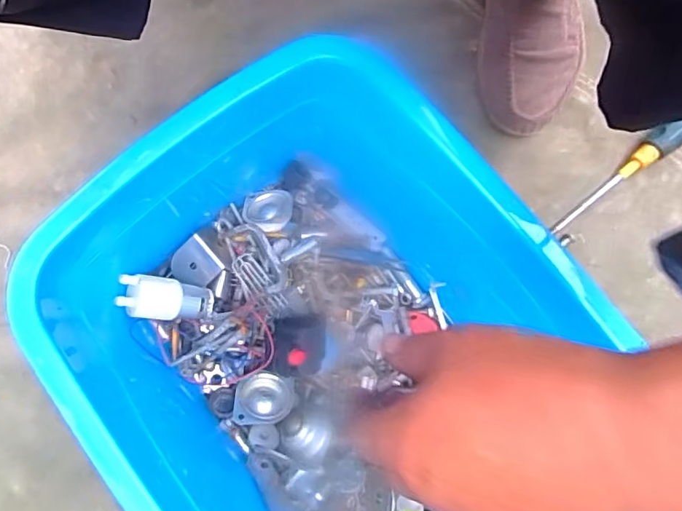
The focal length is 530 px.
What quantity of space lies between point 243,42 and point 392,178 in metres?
0.217

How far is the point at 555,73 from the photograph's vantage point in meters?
0.550

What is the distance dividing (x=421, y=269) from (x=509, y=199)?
17.5 cm

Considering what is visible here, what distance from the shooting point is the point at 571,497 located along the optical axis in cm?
18.9

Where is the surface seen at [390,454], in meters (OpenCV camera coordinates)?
(0.019, 0.083, 0.238)

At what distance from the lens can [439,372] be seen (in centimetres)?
22.5

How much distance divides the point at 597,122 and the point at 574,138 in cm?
2.8

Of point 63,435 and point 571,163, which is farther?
point 571,163

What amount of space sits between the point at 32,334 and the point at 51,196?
246mm

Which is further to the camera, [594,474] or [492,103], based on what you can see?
[492,103]

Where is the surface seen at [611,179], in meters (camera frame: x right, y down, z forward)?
(0.266, -0.080, 0.572)

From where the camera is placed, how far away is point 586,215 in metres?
0.566

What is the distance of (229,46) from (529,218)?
1.193 ft

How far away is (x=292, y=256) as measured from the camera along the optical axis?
48.8 cm

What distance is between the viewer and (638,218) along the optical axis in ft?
1.931

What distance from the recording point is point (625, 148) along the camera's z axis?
577mm

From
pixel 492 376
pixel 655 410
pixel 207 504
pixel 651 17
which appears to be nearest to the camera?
pixel 655 410

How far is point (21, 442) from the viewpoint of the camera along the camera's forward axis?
1.528 ft

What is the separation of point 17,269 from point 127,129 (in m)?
0.262

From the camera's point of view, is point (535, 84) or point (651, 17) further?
point (535, 84)

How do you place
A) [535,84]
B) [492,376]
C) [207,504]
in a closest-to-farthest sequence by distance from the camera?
1. [492,376]
2. [207,504]
3. [535,84]

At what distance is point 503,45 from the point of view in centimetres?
53.3

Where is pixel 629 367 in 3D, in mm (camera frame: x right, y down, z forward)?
(89, 34, 185)
